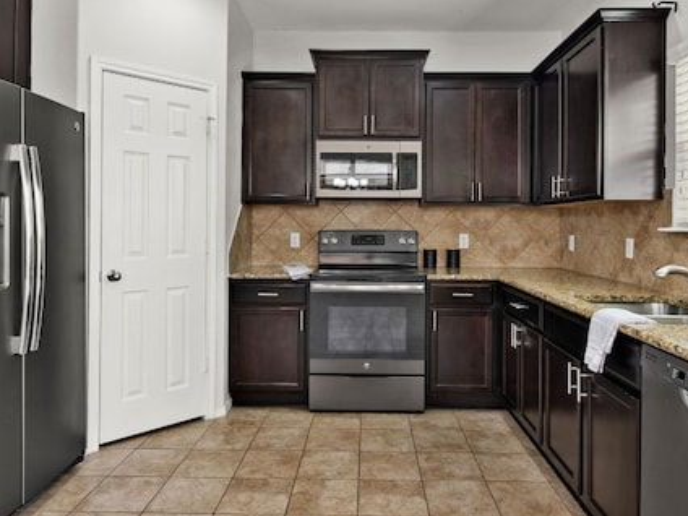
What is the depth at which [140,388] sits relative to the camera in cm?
316

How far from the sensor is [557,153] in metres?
3.30

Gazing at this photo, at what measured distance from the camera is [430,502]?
8.07 feet

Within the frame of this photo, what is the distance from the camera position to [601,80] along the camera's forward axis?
2.59 m

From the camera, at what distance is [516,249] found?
13.9ft

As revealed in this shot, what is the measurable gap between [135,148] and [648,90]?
2.72m

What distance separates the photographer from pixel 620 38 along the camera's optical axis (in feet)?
8.41

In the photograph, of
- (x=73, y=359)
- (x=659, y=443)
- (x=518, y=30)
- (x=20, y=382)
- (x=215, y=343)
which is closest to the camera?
(x=659, y=443)

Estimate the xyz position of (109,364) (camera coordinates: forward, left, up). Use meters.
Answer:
(3.03, 1.29, -0.58)

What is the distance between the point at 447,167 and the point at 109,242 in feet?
7.66

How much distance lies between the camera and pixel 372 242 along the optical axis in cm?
409

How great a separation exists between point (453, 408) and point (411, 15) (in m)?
2.79

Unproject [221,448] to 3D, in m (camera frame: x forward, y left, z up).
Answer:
(3.06, 0.68, -1.06)

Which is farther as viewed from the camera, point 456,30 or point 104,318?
point 456,30

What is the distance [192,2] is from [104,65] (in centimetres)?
72

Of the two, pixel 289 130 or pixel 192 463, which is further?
pixel 289 130

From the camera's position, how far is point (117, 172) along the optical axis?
3.00m

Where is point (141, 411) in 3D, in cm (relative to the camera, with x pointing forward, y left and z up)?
(317, 116, -88)

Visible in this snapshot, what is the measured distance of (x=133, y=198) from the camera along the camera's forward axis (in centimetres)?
306

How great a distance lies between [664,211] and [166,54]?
2.88 meters

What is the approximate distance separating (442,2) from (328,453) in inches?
117

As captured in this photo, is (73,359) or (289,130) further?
(289,130)

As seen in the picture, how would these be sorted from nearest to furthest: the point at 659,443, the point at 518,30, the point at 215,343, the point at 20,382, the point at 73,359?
1. the point at 659,443
2. the point at 20,382
3. the point at 73,359
4. the point at 215,343
5. the point at 518,30
